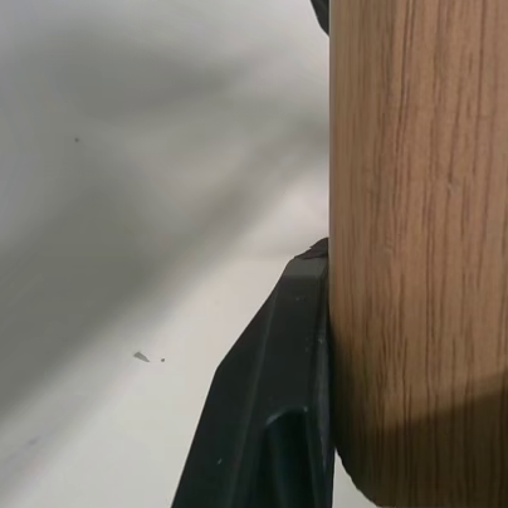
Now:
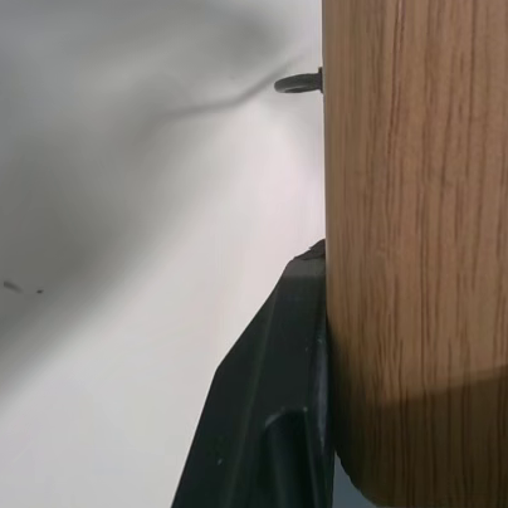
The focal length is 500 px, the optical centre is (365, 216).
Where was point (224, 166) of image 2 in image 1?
[300, 232]
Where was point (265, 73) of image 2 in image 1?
hidden
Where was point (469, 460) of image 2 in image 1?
on the gripper
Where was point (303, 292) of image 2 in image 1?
on the gripper
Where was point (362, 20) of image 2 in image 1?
moved
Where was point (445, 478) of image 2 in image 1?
on the gripper
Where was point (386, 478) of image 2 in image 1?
on the gripper
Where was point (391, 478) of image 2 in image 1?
on the gripper
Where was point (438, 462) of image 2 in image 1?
on the gripper
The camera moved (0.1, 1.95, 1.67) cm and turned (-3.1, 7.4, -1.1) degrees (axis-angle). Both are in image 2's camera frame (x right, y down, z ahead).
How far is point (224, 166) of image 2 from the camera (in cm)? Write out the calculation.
In image 1: (300, 232)
Lens distortion: small
With the camera's turn undone = (300, 232) rotated by (3.1, -7.4, 1.1) degrees = (233, 203)
Parallax in y = 203 - 166 = 37 px
Pixels from centre = 203 - 216 = -13 px
Depth = (focal length * move down - pixels from centre * move ahead) / parallax = (500 * 1.95 - (-13) * 1.67) / 37 = (975 - (-21.71)) / 37 = 996.71 / 37 = 26.9 cm
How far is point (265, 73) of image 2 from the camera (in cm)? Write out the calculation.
In image 1: hidden, so can't triangulate
Estimated depth ≈ 33.2 cm
